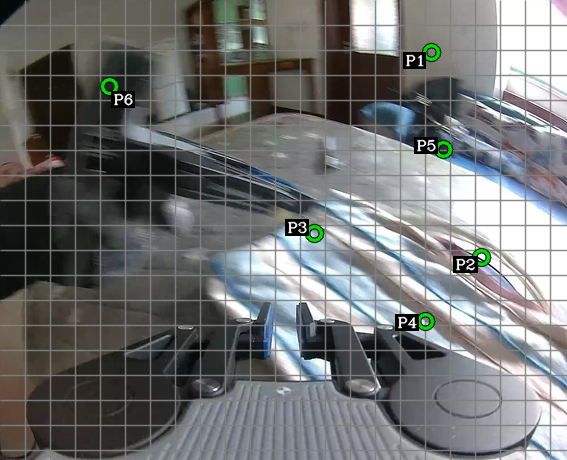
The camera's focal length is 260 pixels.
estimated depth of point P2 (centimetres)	23.3
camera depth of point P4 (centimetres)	18.2
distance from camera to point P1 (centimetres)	131.8
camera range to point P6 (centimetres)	10.2
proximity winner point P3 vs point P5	point P3
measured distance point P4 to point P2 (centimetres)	12.8
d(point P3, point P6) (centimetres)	22.0
